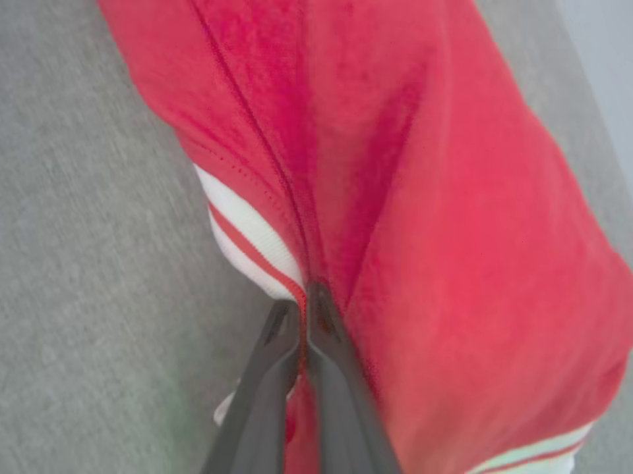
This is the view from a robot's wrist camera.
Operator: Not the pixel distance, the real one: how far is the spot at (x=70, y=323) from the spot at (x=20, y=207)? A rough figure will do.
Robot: 4 centimeters
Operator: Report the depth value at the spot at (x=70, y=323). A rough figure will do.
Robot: 10 centimeters
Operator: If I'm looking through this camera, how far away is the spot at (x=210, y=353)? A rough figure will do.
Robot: 11 centimeters
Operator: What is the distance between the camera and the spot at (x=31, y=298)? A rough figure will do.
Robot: 10 centimeters
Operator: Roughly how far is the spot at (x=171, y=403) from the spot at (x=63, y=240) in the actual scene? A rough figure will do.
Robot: 7 centimeters
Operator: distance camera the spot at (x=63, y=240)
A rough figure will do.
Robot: 10 centimeters
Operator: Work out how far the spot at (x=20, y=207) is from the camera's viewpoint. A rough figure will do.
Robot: 10 centimeters
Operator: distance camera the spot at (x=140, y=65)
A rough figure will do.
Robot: 9 centimeters
